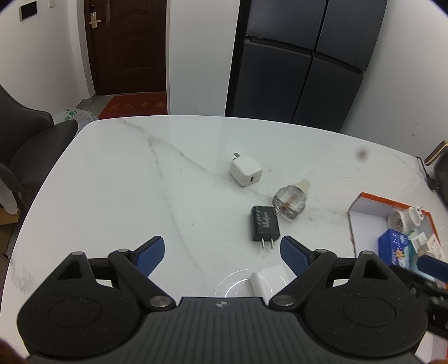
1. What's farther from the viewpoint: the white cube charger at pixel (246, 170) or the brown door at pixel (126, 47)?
the brown door
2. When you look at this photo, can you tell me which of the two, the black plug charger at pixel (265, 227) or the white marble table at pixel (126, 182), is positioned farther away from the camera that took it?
the white marble table
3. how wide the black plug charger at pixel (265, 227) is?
3.6 cm
